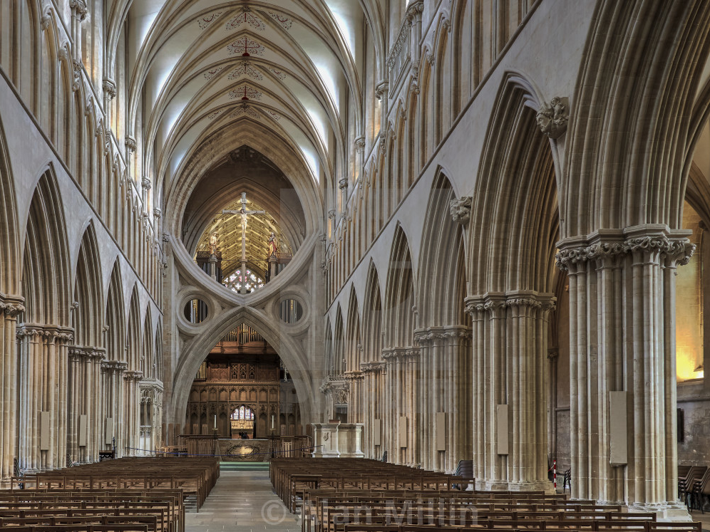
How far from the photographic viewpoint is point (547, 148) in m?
15.3

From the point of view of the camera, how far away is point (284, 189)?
5098 centimetres

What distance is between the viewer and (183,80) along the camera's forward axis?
122ft

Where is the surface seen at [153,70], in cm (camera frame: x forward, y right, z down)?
(3535, -788, -765)

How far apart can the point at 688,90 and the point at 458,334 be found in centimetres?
1035

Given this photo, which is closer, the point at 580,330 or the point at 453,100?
the point at 580,330

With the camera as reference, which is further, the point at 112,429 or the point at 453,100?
the point at 112,429

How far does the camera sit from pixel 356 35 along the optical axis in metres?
31.8

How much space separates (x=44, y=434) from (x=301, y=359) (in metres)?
24.9

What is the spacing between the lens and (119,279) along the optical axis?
3030 centimetres

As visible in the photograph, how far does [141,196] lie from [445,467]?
20.4 meters

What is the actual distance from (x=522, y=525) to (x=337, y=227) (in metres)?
33.0

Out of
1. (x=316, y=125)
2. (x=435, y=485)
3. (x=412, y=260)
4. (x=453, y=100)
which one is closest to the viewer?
(x=435, y=485)

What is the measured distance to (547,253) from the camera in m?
16.6

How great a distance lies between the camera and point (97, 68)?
2592 centimetres

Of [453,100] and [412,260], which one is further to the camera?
[412,260]

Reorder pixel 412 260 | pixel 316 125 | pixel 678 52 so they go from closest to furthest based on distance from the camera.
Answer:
1. pixel 678 52
2. pixel 412 260
3. pixel 316 125

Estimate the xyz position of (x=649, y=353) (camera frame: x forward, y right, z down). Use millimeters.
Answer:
(11138, 3668, 1091)

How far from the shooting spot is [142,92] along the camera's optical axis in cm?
3626

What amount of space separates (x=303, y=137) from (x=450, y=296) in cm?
2402

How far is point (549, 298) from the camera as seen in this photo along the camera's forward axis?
1645 cm

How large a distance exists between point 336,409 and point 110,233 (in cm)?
1572

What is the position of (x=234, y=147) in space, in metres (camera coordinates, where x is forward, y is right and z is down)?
(45.92, -6.12, -6.06)
